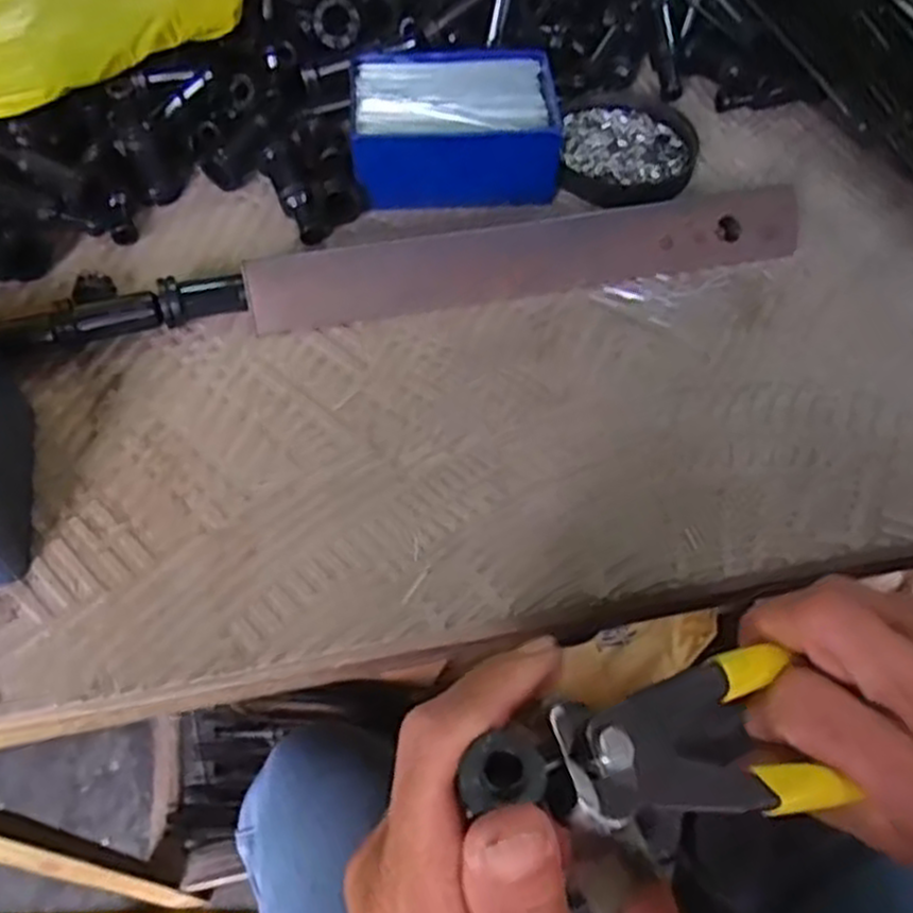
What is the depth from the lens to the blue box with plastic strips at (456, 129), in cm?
45.9
